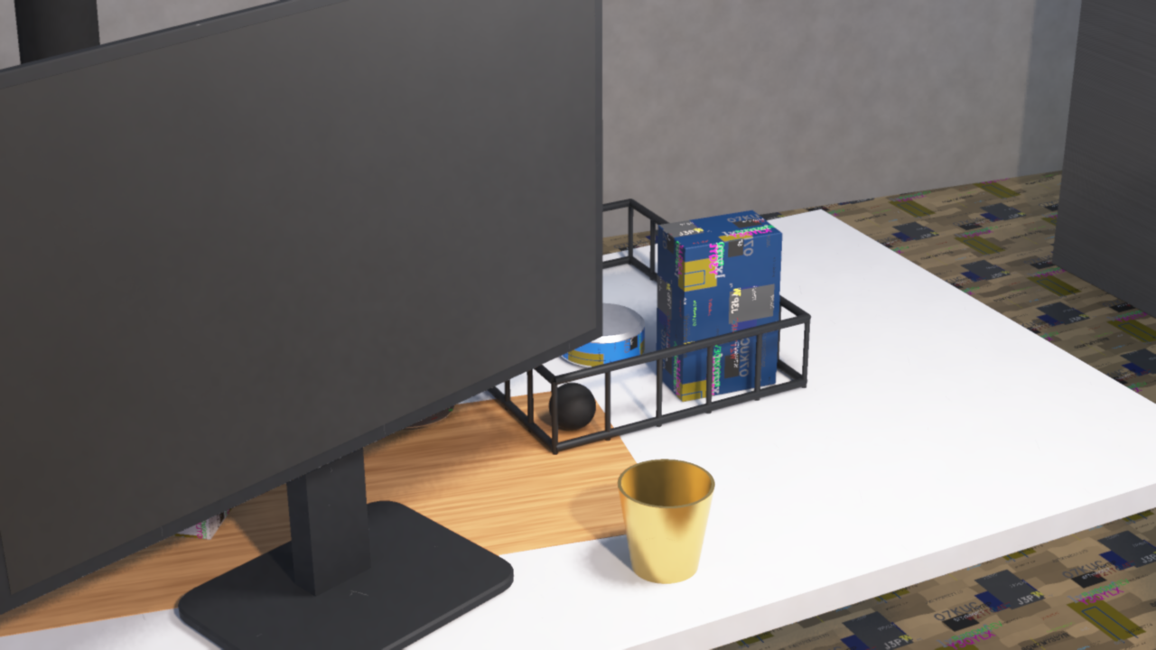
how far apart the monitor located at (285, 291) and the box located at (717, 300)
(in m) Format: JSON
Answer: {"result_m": 0.52}
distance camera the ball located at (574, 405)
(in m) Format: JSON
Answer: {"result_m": 1.62}
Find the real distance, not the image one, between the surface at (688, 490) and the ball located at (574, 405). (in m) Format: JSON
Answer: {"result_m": 0.21}
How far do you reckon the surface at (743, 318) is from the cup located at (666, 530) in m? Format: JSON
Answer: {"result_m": 0.34}
